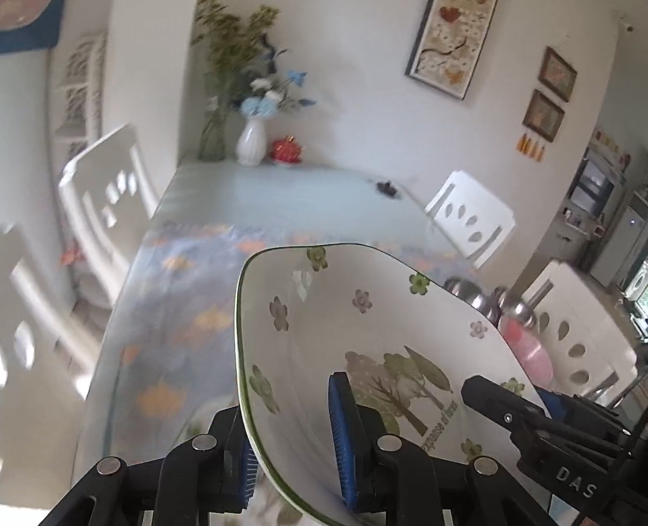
Question: Is the gap between the camera and the white square plate at pixel <351, 328> smaller than 5 inches? Write 1 for yes and 0 for no.
Answer: 0

Question: depth of the spot at <442, 129>
[inches]
Answer: 43.9 inches.

Question: What's the depth of the spot at <72, 410> in this frame, in inches?
Answer: 12.0 inches.

Question: What is the distance between the white square plate at pixel <351, 328> and the spot at <232, 208>, measured point to point, in inches?
Answer: 23.1 inches.

Question: How far from the camera would you say the spot at <159, 355> is, in inches?
Answer: 13.3 inches.

Question: Find the real distance, not the image one, between the spot at <477, 470> and the spot at <233, 204>. [inches]
Answer: 28.4 inches.

Question: Of the spot at <477, 470> and the spot at <123, 250>, which is a longer way from the camera?
Answer: The spot at <123, 250>.

Question: what is distance of the spot at <233, 204> to the camera
[inches]
Answer: 28.0 inches.

